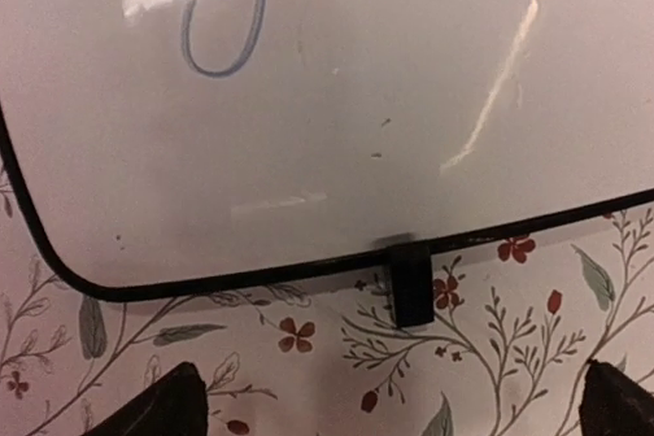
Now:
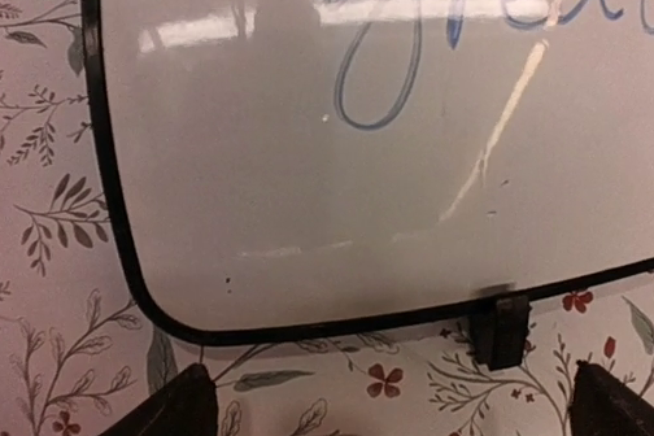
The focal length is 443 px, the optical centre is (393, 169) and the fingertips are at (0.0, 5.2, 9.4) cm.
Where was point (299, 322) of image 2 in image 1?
[194, 276]
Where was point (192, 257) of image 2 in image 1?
[84, 217]
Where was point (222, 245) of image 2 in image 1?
[106, 204]
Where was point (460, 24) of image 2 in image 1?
out of view
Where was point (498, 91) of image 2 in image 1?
[365, 19]
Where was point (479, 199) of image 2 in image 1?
[358, 141]
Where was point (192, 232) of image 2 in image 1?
[79, 193]
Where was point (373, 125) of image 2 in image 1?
[225, 71]
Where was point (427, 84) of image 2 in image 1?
[278, 21]
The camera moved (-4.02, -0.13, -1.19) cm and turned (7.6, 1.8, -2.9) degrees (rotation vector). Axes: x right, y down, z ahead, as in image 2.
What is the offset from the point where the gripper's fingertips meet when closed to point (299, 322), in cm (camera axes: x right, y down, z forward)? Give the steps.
Match in image 1: (194, 276)
Lens distortion: too large to triangulate
Estimated depth ≈ 13.3 cm
Right of the camera ≈ -3.0 cm
Down from the camera ≈ 4.9 cm
Offset = (right, down, depth) − fingertips = (-3.0, 4.9, 13.3) − (0.0, 5.2, 9.4) = (-3.0, -0.3, 3.9) cm
Between the fingers? no
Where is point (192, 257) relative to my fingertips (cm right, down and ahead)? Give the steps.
Match in image 1: (84, 217)
Lens distortion: too large to triangulate
Estimated depth ≈ 11.8 cm
Right of the camera ≈ -5.8 cm
Down from the camera ≈ 2.6 cm
Offset = (right, down, depth) − fingertips = (-5.8, 2.6, 11.8) − (0.0, 5.2, 9.4) = (-5.8, -2.6, 2.4) cm
Between the fingers? no
